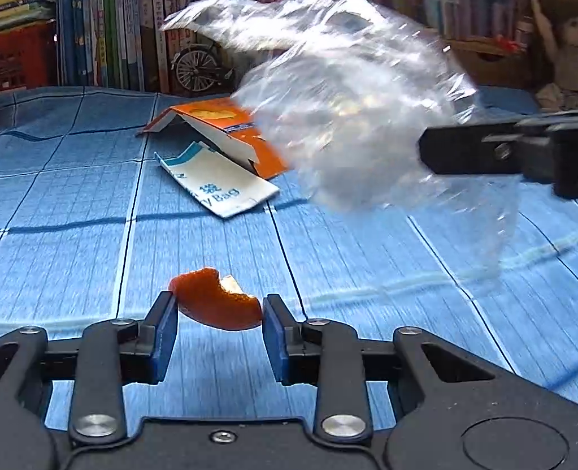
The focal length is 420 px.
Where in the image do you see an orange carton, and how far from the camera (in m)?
[225,122], 0.367 m

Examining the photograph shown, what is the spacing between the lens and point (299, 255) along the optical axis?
28.6 cm

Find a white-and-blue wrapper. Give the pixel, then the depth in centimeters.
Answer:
(219,186), 35.1 centimeters

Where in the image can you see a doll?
[575,59]

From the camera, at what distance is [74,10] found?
0.464 meters

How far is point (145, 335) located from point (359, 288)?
18.0cm

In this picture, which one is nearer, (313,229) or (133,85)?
(313,229)

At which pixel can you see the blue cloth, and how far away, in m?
(27, 212), 0.307 m

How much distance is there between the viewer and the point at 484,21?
65.0 centimetres

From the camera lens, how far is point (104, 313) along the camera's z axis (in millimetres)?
230

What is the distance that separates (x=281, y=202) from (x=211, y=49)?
351 millimetres

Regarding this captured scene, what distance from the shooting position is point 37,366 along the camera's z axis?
0.077m

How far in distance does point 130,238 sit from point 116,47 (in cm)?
38.7

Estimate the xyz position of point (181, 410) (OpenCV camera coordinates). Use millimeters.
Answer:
(-48, 85, 185)

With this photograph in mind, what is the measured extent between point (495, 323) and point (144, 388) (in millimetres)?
206

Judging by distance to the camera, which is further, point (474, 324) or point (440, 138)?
point (474, 324)

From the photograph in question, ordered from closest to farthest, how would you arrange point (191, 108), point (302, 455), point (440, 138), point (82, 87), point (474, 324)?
point (302, 455) < point (440, 138) < point (474, 324) < point (191, 108) < point (82, 87)

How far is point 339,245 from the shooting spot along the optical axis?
0.298 m

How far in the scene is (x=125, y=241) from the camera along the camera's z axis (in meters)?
0.286

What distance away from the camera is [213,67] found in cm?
57.8

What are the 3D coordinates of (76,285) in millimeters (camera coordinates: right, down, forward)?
(-135, 35, 246)
